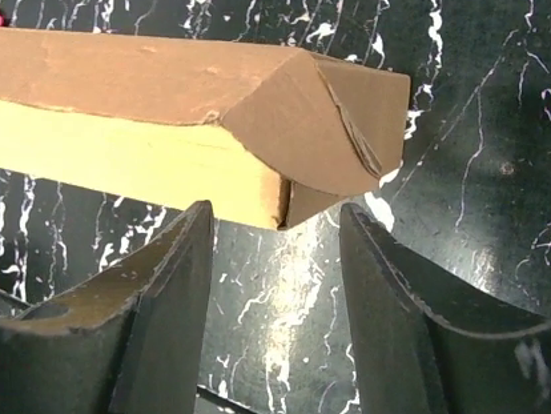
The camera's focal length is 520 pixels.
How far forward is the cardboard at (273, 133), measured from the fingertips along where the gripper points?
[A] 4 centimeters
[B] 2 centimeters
B
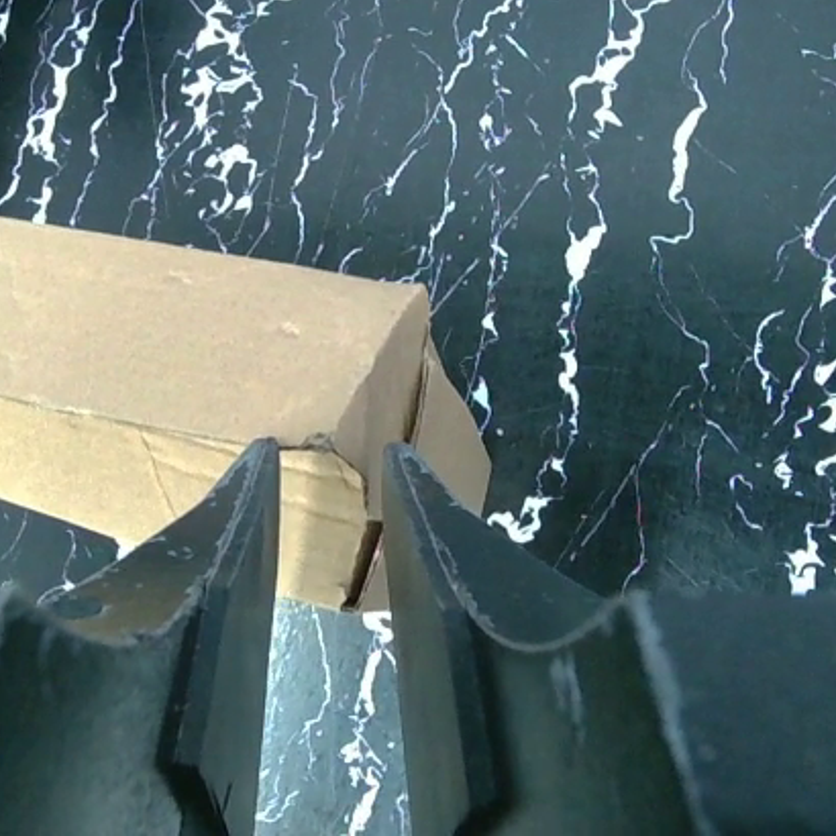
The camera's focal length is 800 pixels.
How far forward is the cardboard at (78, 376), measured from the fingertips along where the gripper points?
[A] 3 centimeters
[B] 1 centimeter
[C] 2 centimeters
A
